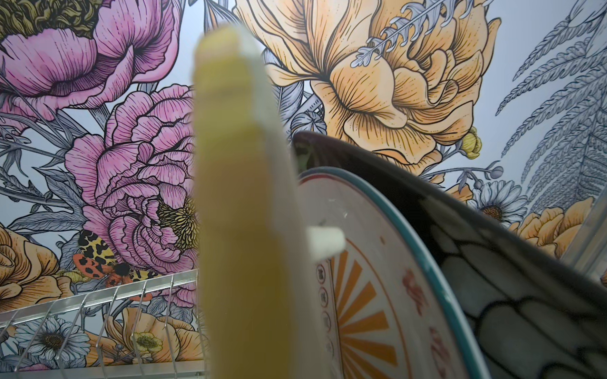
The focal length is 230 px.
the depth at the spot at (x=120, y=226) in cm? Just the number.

34.5

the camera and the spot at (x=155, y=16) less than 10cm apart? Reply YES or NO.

NO

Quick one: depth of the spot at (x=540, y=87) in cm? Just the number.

34.7

